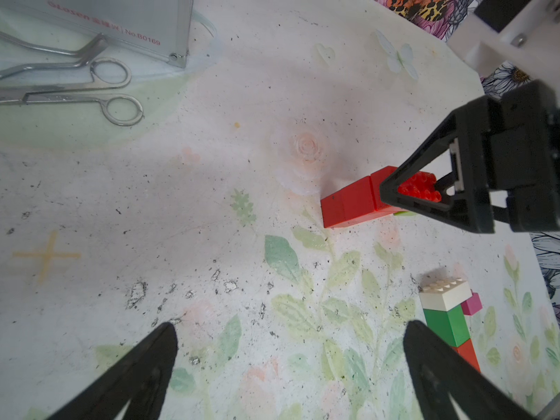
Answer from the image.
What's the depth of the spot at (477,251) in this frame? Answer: Approximately 388 mm.
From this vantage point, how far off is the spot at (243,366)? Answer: Roughly 203 mm from the viewpoint.
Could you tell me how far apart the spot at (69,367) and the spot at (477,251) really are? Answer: I get 527 mm.
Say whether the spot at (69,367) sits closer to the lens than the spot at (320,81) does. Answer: yes
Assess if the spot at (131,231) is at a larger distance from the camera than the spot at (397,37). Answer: no
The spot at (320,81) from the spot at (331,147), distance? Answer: Close to 96 mm.
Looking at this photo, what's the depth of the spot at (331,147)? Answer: Depth: 301 mm.
